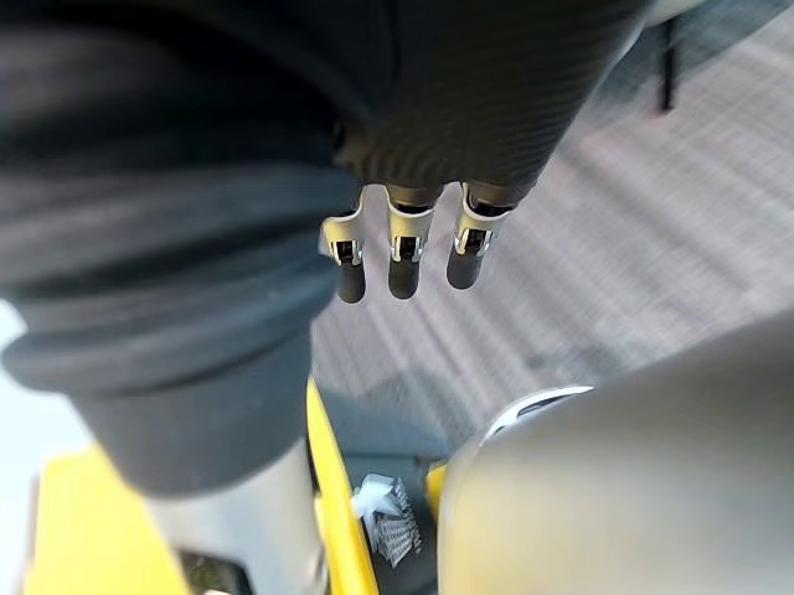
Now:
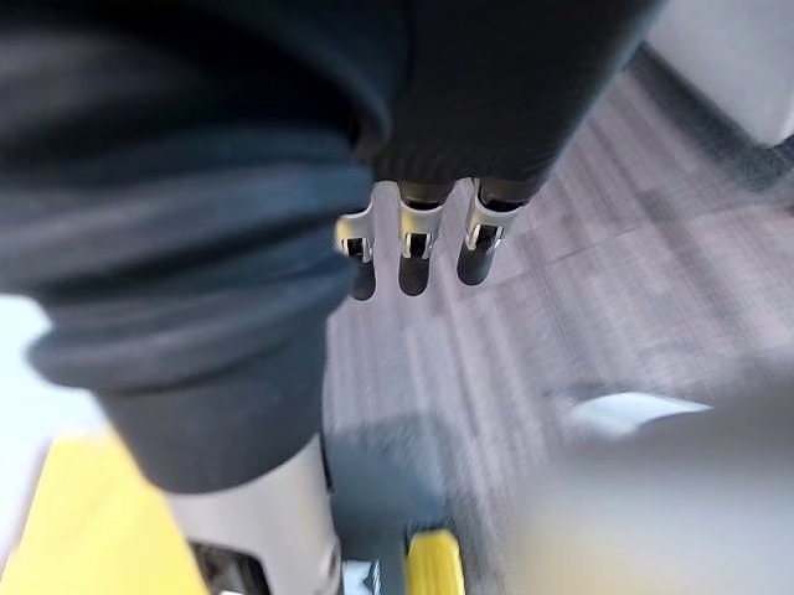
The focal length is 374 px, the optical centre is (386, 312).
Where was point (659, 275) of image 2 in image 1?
[571, 201]
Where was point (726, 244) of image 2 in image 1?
[614, 159]
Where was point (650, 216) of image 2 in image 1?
hidden
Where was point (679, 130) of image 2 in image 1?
hidden
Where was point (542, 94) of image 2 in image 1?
on the gripper
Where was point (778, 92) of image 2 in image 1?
hidden
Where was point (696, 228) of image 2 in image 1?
[587, 154]
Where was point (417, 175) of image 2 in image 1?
on the gripper
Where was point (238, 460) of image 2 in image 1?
on the gripper
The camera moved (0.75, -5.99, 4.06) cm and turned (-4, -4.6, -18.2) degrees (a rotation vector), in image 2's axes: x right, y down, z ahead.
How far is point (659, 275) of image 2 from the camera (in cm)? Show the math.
Match in image 1: (571, 201)
Lens distortion: small
With the camera's turn undone = (571, 201) rotated by (4, 4.6, 18.2) degrees = (645, 240)
Disparity in y = 240 - 275 = -35 px
Pixels from centre = 240 - 312 = -72 px
Depth = (focal length * move down - pixels from centre * move ahead) / disparity = (374 * (-5.99) - (-72) * 4.06) / (-35) = (-2240.26 - (-292.32)) / (-35) = -1947.94 / (-35) = 55.7 cm
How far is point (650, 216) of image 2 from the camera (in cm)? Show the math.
Match in image 1: hidden, so can't triangulate
Depth by eye ≈ 58.4 cm
